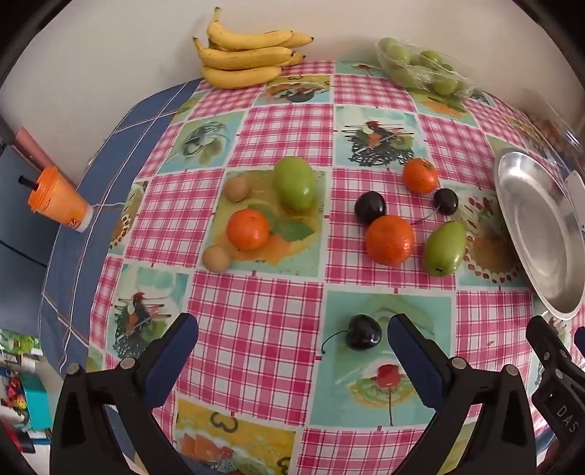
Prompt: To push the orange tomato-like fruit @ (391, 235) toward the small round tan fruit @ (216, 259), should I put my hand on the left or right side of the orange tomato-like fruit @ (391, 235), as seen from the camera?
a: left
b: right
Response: b

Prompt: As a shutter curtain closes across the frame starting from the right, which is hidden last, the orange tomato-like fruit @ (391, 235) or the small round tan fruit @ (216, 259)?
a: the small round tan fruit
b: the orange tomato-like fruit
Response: a

